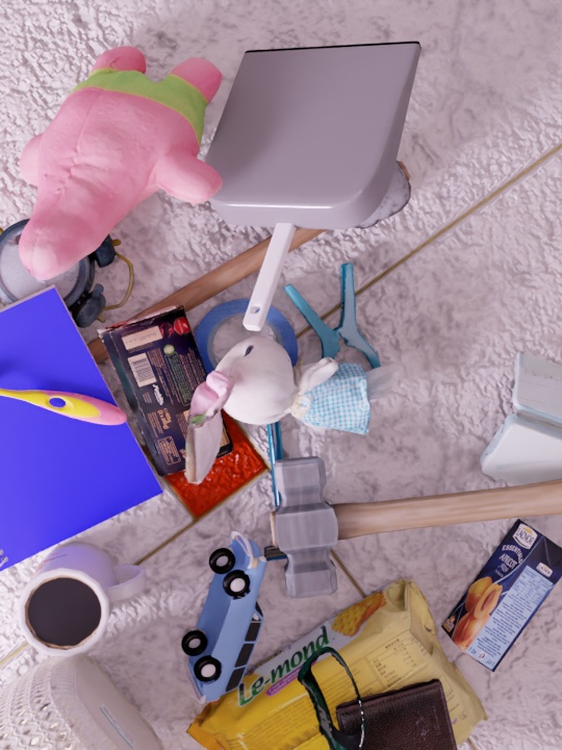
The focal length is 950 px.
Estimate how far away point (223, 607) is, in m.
0.83
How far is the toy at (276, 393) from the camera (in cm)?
81.3
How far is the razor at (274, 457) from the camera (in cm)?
87.3
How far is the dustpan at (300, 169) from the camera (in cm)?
77.5
